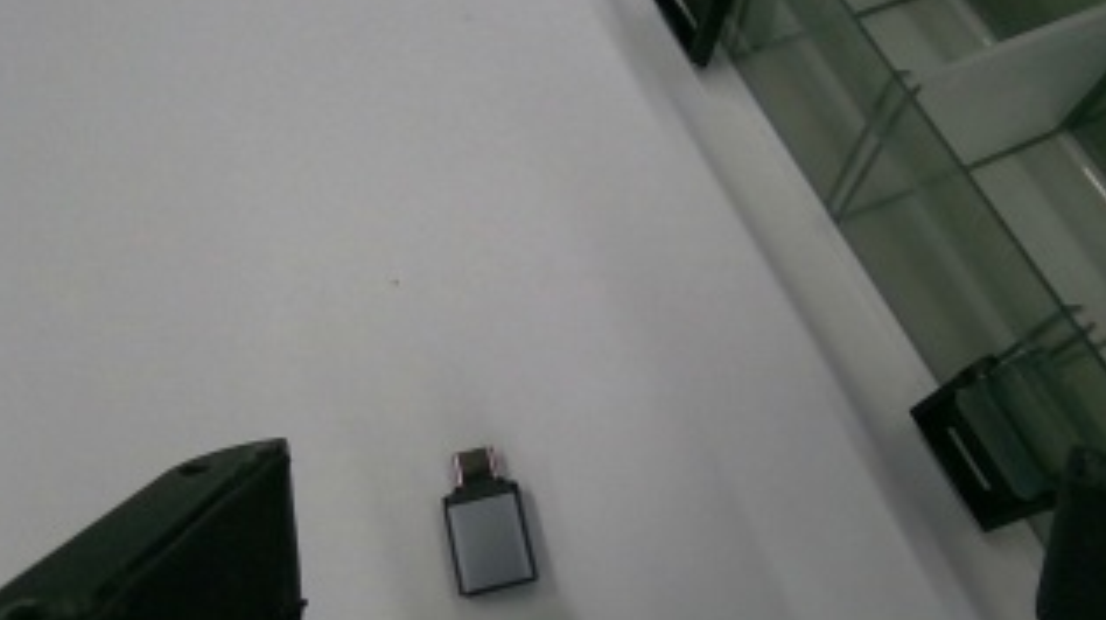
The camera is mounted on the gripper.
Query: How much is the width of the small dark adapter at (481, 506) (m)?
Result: I'd estimate 0.014 m.
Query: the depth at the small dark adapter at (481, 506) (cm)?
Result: It's 13.9 cm away.
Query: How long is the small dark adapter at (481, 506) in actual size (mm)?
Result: Around 25 mm long.
